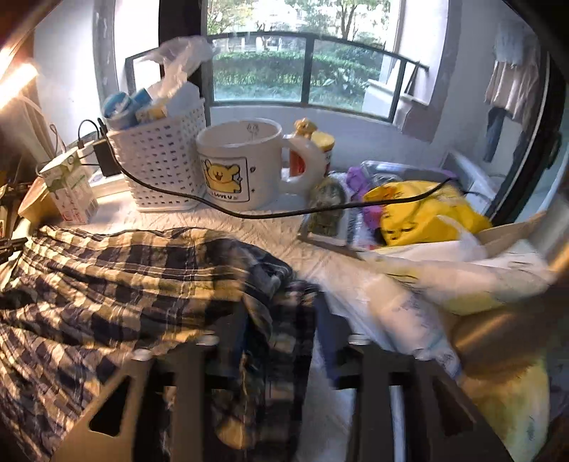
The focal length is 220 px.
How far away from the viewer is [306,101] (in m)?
1.435

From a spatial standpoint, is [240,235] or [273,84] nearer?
[240,235]

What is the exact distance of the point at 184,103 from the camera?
171 mm

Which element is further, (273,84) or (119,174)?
(273,84)

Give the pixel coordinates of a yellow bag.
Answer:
(427, 213)

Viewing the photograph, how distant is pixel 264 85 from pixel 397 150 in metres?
1.192

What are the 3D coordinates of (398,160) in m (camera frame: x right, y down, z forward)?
(0.978, -0.702, 1.562)

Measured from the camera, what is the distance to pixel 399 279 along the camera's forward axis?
12.2 cm

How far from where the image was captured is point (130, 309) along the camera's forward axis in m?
0.128

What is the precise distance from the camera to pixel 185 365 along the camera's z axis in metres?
0.061

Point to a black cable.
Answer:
(285, 214)

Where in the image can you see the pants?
[117, 284]

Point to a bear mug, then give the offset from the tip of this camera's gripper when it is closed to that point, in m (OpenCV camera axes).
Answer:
(242, 167), offset (-0.040, -0.110, 0.070)

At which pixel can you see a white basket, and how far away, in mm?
(160, 167), 191 mm

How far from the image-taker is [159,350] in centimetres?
11.7

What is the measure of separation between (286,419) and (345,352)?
0.240ft

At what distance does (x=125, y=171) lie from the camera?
0.609ft

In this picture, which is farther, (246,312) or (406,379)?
(246,312)

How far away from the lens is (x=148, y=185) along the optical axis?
0.199 meters

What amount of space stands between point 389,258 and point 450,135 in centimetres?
193.3

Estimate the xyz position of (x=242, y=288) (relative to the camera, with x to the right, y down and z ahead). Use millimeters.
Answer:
(-26, 29, 137)

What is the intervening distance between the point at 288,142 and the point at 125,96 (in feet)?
0.605
